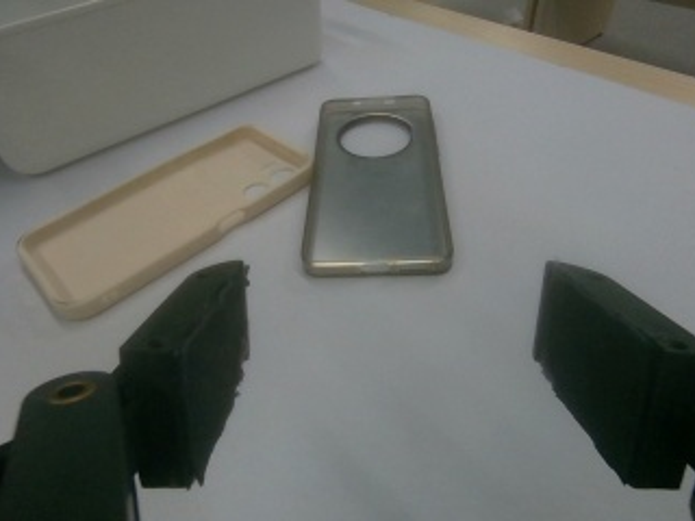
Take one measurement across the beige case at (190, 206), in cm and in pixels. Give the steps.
Real size ~ 17.0 cm
Opposite edges: (38, 286), (300, 150)
Size in the image = sqrt((300 - 38)**2 + (286 - 150)**2) = 295 px
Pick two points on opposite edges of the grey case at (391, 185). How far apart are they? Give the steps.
Real size ~ 7.9 cm
Opposite edges: (311, 187), (442, 184)
Size in the image = sqrt((442 - 311)**2 + (187 - 184)**2) = 131 px
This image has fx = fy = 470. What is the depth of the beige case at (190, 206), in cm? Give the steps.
Distance = focal length * real size / size in the image = 470 * 17.0 / 295 = 27.1 cm
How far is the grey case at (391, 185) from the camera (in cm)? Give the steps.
Distance = focal length * real size / size in the image = 470 * 7.9 / 131 = 28.3 cm
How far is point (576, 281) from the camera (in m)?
0.09
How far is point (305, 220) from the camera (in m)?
0.28
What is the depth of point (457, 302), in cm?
22.8
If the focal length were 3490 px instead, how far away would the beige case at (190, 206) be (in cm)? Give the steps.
Distance = focal length * real size / size in the image = 3490 * 17.0 / 295 = 201.1 cm
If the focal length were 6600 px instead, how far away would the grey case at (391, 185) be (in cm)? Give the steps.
Distance = focal length * real size / size in the image = 6600 * 7.9 / 131 = 398.0 cm
